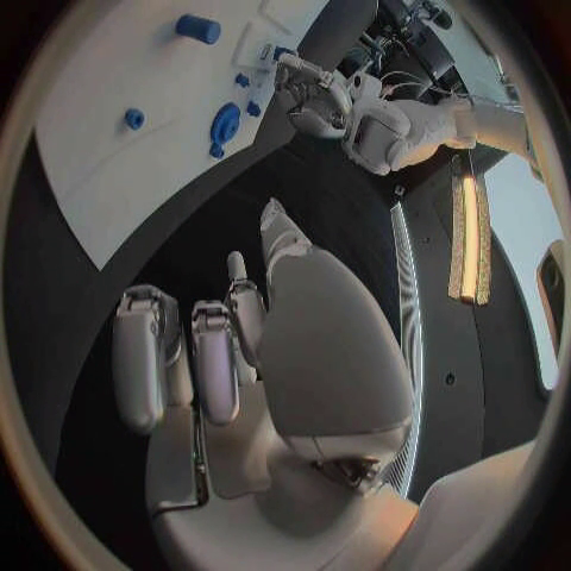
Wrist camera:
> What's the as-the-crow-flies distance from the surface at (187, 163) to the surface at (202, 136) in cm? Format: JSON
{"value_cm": 4.2}
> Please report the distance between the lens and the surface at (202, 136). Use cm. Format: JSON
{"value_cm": 18.6}
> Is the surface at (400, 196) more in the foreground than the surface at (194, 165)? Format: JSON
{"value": false}
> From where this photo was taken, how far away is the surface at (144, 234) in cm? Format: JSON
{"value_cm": 20.6}
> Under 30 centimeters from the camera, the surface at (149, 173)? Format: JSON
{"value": true}
